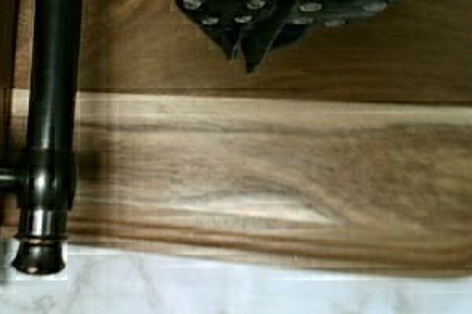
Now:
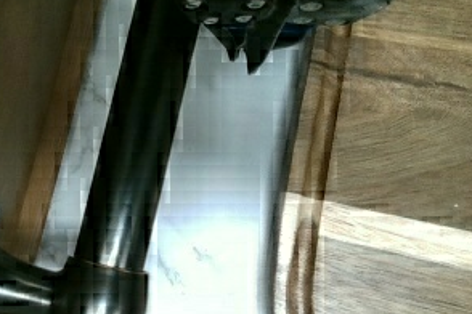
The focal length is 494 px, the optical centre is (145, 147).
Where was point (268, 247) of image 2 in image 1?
out of view
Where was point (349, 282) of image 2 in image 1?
out of view
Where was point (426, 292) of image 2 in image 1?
out of view
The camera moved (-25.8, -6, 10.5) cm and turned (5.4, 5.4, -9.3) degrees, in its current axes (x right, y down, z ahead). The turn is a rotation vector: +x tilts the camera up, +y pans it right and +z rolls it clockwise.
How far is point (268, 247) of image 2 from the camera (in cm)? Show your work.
Same point in image 1: out of view, so can't triangulate
Depth by eye: about 21.5 cm
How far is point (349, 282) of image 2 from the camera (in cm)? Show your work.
Same point in image 1: out of view, so can't triangulate
Depth by eye: about 20.0 cm
